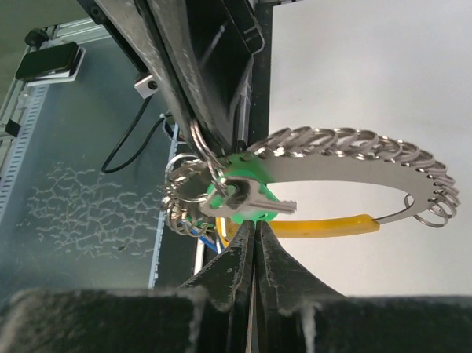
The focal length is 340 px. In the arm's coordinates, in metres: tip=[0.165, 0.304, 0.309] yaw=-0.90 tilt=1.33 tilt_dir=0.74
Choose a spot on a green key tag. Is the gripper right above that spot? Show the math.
Green key tag: at (242, 168)
Going straight down, the gripper lands at: (329, 299)
Error right in the picture ≈ 0.004 m
Error up in the picture ≈ 0.016 m
Picture right, in the arm's axes = (cos(yaw), sin(yaw)) = (cos(-0.90), sin(-0.90)) = (0.622, -0.783)
Picture up, in the arm's axes = (-sin(yaw), cos(yaw)) = (0.783, 0.622)
Move = error right * picture right + error up * picture up = 0.004 * (0.622, -0.783) + 0.016 * (0.783, 0.622) = (0.015, 0.007) m
New position = tip + move = (0.165, 0.304) + (0.015, 0.007) = (0.180, 0.311) m
Distance to move = sqrt(0.015^2 + 0.007^2) = 0.017 m
Lined up (within 0.02 m)? 0.017 < 0.02, so yes
